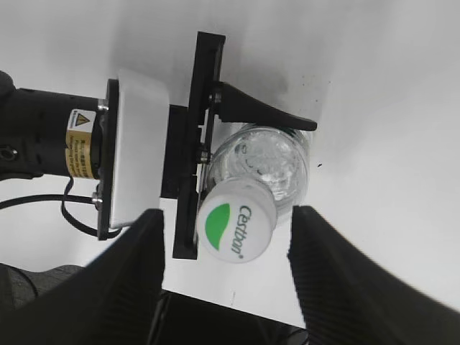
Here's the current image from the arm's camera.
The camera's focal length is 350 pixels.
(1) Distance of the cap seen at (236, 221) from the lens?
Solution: 13.9 cm
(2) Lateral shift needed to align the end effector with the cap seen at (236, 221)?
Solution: 0.4 cm right
